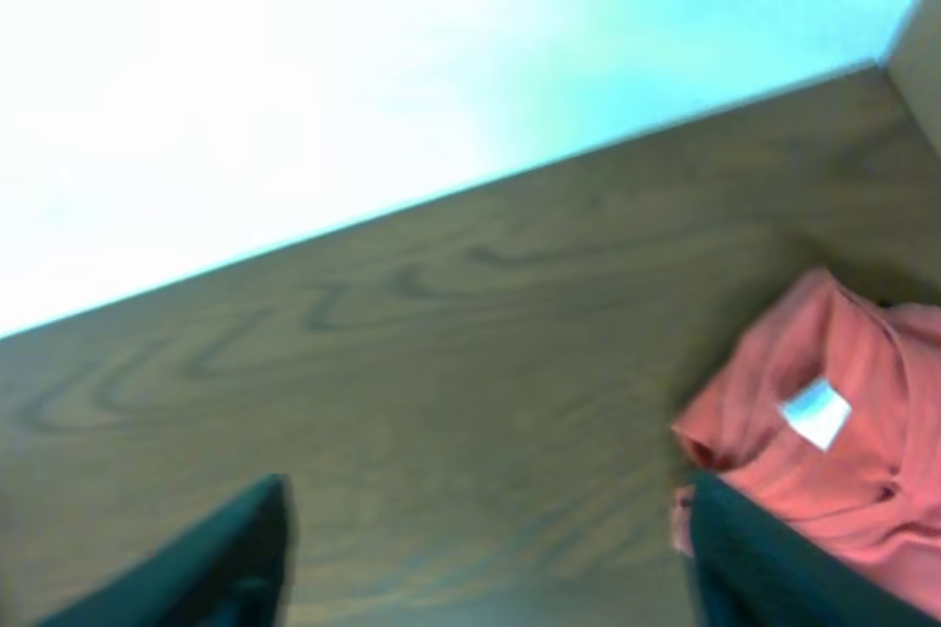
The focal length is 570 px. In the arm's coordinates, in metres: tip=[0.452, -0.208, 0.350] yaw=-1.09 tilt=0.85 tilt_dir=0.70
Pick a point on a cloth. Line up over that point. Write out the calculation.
Cloth: pixel (917, 498)
Spot straight below the gripper: (604, 538)
Offset right in the image ≈ 0.176 m
Offset up in the image ≈ 0.020 m
Image right, in the arm's axes = (cos(yaw), sin(yaw)) = (cos(-1.09), sin(-1.09)) = (0.462, -0.887)
Image up, in the arm's axes = (-sin(yaw), cos(yaw)) = (0.887, 0.462)
Move = offset right * image right + offset up * image up = 0.176 * (0.462, -0.887) + 0.020 * (0.887, 0.462) = (0.099, -0.147) m
Target = tip + move = (0.452, -0.208) + (0.099, -0.147) = (0.551, -0.355) m
Distance to move = sqrt(0.099^2 + (-0.147)^2) = 0.177 m
Lined up already (within 0.02 m)? 0.177 >= 0.02, so no
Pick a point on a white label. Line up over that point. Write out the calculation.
White label: pixel (816, 410)
Spot straight below the gripper: (604, 538)
Offset right in the image ≈ 0.131 m
Offset up in the image ≈ 0.068 m
Image right, in the arm's axes = (cos(yaw), sin(yaw)) = (cos(-1.09), sin(-1.09)) = (0.462, -0.887)
Image up, in the arm's axes = (-sin(yaw), cos(yaw)) = (0.887, 0.462)
Move = offset right * image right + offset up * image up = 0.131 * (0.462, -0.887) + 0.068 * (0.887, 0.462) = (0.121, -0.085) m
Target = tip + move = (0.452, -0.208) + (0.121, -0.085) = (0.573, -0.293) m
Distance to move = sqrt(0.121^2 + (-0.085)^2) = 0.148 m
Lined up already (within 0.02 m)? 0.148 >= 0.02, so no
